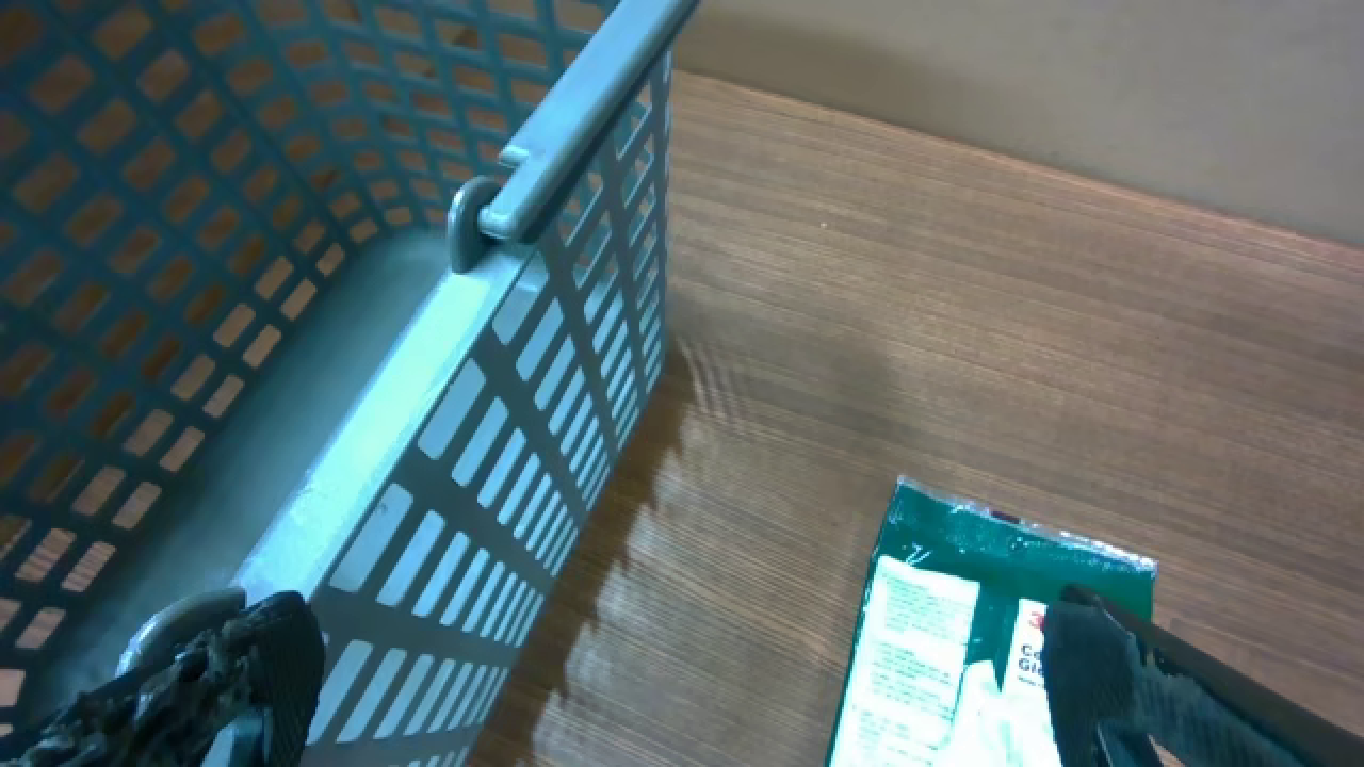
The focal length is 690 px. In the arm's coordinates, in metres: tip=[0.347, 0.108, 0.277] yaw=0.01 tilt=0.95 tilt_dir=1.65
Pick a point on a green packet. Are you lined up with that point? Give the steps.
Green packet: at (972, 567)
Going straight down, the gripper lands at: (735, 722)
Offset right in the image: about 0.126 m
Offset up in the image: about 0.072 m
Image right, in the arm's axes = (cos(yaw), sin(yaw)) = (cos(0.01), sin(0.01)) = (1.000, 0.010)
Image up, in the arm's axes = (-sin(yaw), cos(yaw)) = (-0.010, 1.000)
Move = offset right * image right + offset up * image up = 0.126 * (1.000, 0.010) + 0.072 * (-0.010, 1.000) = (0.125, 0.073) m
Goal = tip + move = (0.347, 0.108) + (0.125, 0.073) = (0.472, 0.181) m
Distance to move = sqrt(0.125^2 + 0.073^2) = 0.145 m
Lined up (within 0.02 m)? 0.145 >= 0.02, so no
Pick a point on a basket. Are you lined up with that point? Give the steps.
Basket: at (333, 361)
Going straight down, the gripper lands at: (735, 722)
Offset right in the image: about -0.245 m
Offset up in the image: about 0.203 m
Image right, in the arm's axes = (cos(yaw), sin(yaw)) = (cos(0.01), sin(0.01)) = (1.000, 0.010)
Image up, in the arm's axes = (-sin(yaw), cos(yaw)) = (-0.010, 1.000)
Move = offset right * image right + offset up * image up = -0.245 * (1.000, 0.010) + 0.203 * (-0.010, 1.000) = (-0.247, 0.201) m
Goal = tip + move = (0.347, 0.108) + (-0.247, 0.201) = (0.100, 0.309) m
Distance to move = sqrt((-0.247)^2 + 0.201^2) = 0.318 m
Lined up (within 0.02 m)? 0.318 >= 0.02, so no
